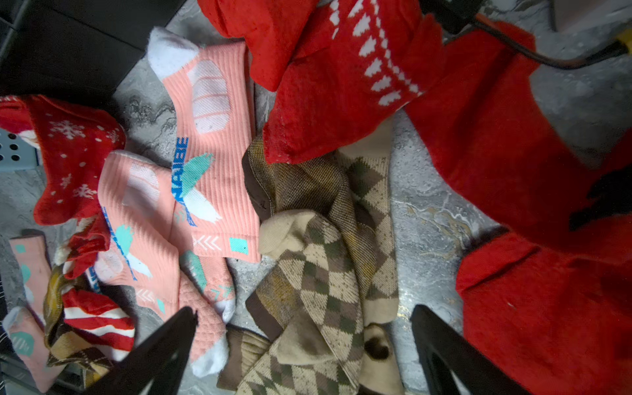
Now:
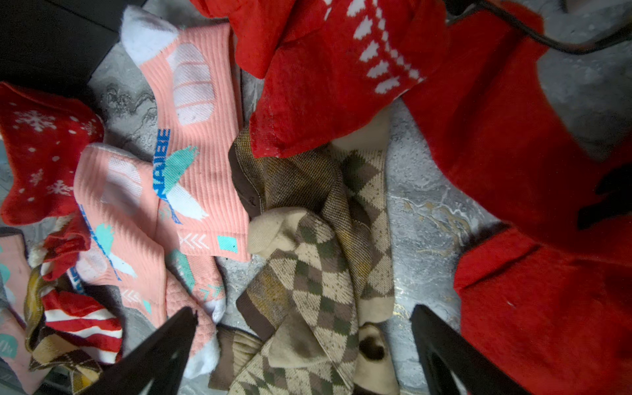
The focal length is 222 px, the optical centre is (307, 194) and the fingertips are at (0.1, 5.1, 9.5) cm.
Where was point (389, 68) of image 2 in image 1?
[392, 82]
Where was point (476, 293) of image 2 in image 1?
[477, 295]
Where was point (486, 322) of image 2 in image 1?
[487, 323]
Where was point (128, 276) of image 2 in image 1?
[143, 276]
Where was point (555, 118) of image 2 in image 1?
[549, 128]
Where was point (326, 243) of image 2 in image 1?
[333, 243]
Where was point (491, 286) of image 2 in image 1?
[491, 288]
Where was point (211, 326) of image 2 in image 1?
[221, 325]
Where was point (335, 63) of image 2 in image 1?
[342, 78]
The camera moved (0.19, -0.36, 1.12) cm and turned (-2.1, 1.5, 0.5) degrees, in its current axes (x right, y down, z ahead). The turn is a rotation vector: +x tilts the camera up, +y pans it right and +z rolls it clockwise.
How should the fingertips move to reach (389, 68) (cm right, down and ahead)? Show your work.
Same point in image 1: (392, 82)
Lens distortion: small
Without the rotation = (392, 82) rotated by (2.1, -1.5, -0.5) degrees = (386, 72)
Parallax in y = 72 - 68 = 4 px, too small to triangulate
Estimated depth: about 12.8 cm
Right of the camera: about 4.8 cm
Down from the camera: about -6.8 cm
Offset = (right, down, depth) - fingertips = (4.8, -6.8, 12.8) - (0.1, 5.1, 9.5) = (4.7, -11.9, 3.3) cm
Between the fingers? no
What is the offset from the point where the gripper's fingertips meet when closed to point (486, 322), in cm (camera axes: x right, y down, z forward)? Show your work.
Same point in image 1: (487, 323)
Lens distortion: small
Without the rotation = (487, 323) rotated by (2.1, -1.5, -0.5) degrees = (475, 308)
Parallax in y = 308 - 322 = -14 px
Pixels from centre = 308 - 194 = 114 px
Depth = (focal length * move down - pixels from centre * move ahead) / parallax = (222 * (-0.36) - 114 * 1.12) / (-14) = (-79.92 - 127.68) / (-14) = -207.6 / (-14) = 14.8 cm
Right of the camera: about 12.0 cm
Down from the camera: about 8.0 cm
Offset = (right, down, depth) - fingertips = (12.0, 8.0, 14.8) - (0.1, 5.1, 9.5) = (11.9, 2.9, 5.3) cm
Between the fingers? no
